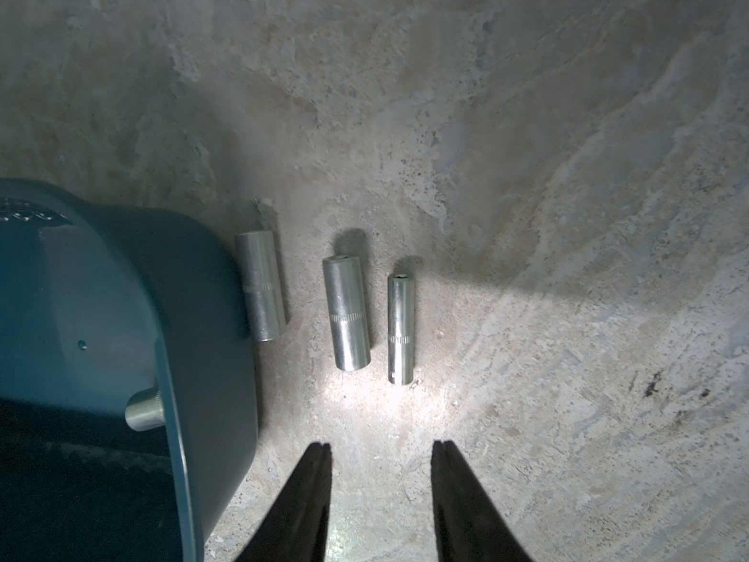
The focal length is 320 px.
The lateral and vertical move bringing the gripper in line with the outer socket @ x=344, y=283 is 13 mm left and 25 mm up.
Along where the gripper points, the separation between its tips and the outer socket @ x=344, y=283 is 57 mm.
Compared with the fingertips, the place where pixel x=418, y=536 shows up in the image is lower.
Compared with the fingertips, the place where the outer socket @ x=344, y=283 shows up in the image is higher.
